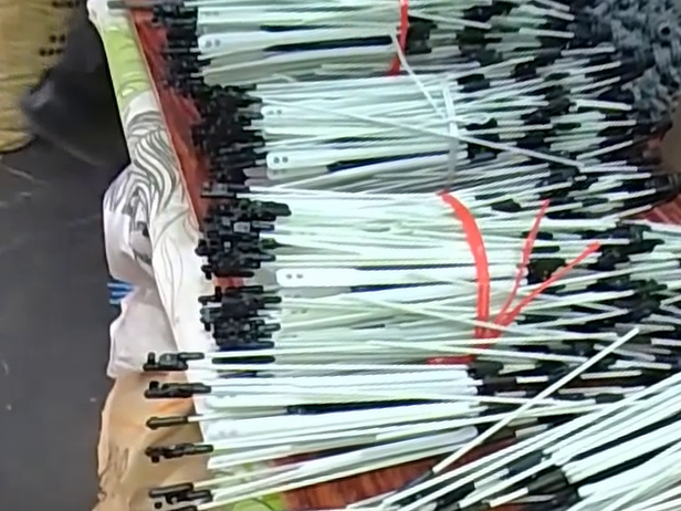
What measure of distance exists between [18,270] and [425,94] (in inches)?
57.38

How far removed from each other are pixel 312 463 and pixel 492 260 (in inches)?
6.05

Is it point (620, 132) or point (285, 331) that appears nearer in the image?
point (285, 331)

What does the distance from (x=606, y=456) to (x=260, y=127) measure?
0.308 m

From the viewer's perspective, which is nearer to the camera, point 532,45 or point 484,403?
point 484,403

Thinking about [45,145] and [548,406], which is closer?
[548,406]

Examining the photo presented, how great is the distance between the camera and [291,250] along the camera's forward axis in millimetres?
417

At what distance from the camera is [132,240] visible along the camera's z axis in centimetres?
77.7

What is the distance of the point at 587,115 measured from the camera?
55.7 centimetres

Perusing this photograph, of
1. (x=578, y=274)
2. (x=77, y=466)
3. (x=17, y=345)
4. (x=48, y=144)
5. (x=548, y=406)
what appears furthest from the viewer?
(x=48, y=144)

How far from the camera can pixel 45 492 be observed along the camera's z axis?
1.283 meters

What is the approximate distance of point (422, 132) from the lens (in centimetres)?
53.7

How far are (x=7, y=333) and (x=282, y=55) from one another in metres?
1.263

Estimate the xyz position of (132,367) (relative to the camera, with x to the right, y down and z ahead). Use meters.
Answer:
(-0.266, 0.144, 0.957)

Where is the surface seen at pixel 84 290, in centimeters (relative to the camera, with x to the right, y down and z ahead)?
(-56.6, 7.7, 166.2)

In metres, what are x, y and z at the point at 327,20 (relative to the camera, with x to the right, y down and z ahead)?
(-0.009, -0.166, 0.534)

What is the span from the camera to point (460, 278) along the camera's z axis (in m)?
0.425

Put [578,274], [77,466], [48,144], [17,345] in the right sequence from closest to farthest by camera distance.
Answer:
[578,274], [77,466], [17,345], [48,144]

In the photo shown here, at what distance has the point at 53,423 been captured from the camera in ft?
4.464

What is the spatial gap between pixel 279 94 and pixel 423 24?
0.117 meters

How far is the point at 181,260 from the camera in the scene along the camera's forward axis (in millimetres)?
575

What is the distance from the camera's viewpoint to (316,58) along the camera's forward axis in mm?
550

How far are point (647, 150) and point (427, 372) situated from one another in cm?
29.7
